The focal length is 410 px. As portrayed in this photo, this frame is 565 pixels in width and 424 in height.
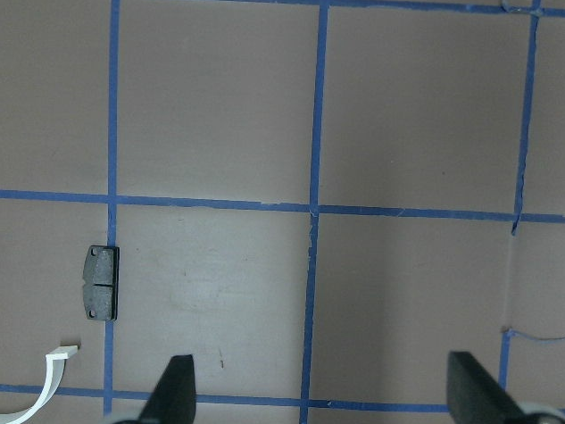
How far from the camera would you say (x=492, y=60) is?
481 millimetres

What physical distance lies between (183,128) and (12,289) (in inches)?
11.19

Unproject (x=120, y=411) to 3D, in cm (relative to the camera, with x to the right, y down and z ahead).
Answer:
(-20.0, 24.6, 51.0)

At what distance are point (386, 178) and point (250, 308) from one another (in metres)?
0.23

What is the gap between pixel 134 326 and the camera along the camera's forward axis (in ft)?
1.65

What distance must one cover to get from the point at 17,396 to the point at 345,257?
1.442 feet

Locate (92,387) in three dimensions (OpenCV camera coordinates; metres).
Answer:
(-0.233, 0.216, 0.508)

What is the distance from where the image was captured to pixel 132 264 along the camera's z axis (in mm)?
499

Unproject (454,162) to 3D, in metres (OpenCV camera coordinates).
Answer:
(0.204, -0.059, 0.488)

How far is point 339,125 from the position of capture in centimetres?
48.7

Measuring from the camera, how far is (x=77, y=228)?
49.7 cm

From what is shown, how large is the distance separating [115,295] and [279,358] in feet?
0.69

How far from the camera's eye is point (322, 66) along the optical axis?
0.48m

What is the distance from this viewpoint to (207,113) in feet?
1.60

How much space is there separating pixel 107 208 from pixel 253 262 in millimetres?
186

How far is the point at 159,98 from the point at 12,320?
323 millimetres

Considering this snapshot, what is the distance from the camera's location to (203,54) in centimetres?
48.3

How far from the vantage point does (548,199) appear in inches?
19.30
